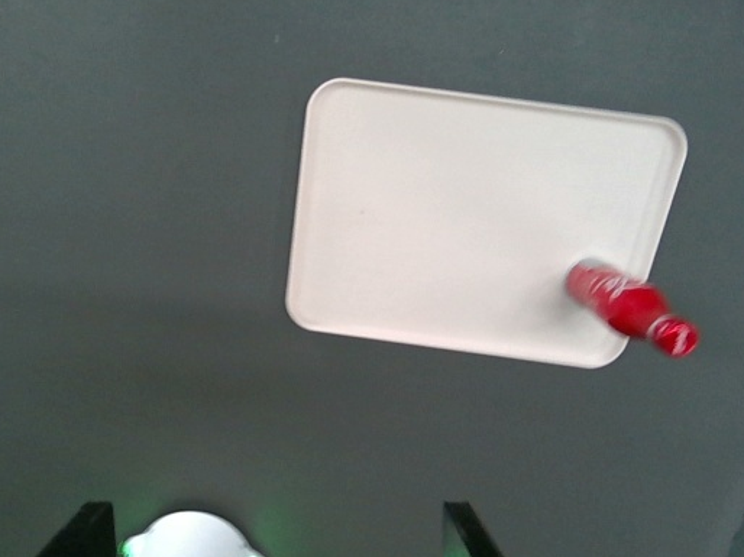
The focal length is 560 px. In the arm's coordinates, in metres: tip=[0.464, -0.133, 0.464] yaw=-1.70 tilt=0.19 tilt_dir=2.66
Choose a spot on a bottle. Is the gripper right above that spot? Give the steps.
Bottle: pixel (634, 308)
Spot straight below the gripper: (328, 237)
Offset right in the picture ≈ 0.261 m
Offset up in the picture ≈ -0.041 m
Picture right, in the arm's axes = (cos(yaw), sin(yaw)) = (cos(-1.70), sin(-1.70)) = (-0.129, -0.992)
Picture up, in the arm's axes = (-sin(yaw), cos(yaw)) = (0.992, -0.129)
Move = offset right * picture right + offset up * picture up = 0.261 * (-0.129, -0.992) + (-0.041) * (0.992, -0.129) = (-0.074, -0.254) m
New position = tip + move = (0.464, -0.133) + (-0.074, -0.254) = (0.390, -0.387) m
Length of the move = sqrt((-0.074)^2 + (-0.254)^2) = 0.265 m
Lined up (within 0.02 m)? 0.265 >= 0.02, so no
